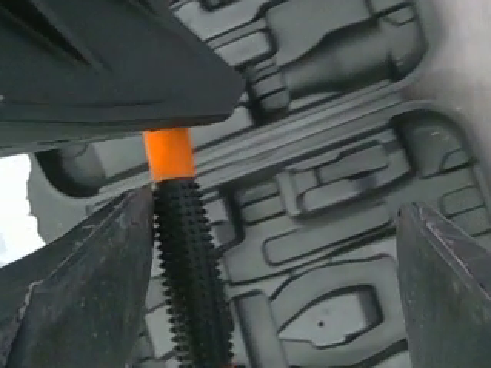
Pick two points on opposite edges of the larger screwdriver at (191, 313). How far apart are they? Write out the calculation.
Physical size ≈ 1.2 cm
Edges: (169, 318), (226, 307)
Size in the image = √((226 - 169)² + (318 - 307)²) = 58 px
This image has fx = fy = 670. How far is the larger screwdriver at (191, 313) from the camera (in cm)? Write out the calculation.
Depth = focal length × physical size / size in the image = 670 × 1.2 / 58 = 13.9 cm
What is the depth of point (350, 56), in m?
0.373
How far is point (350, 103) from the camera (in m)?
0.360
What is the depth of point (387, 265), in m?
0.369
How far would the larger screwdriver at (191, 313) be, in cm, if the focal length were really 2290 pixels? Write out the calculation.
Depth = focal length × physical size / size in the image = 2290 × 1.2 / 58 = 47.4 cm
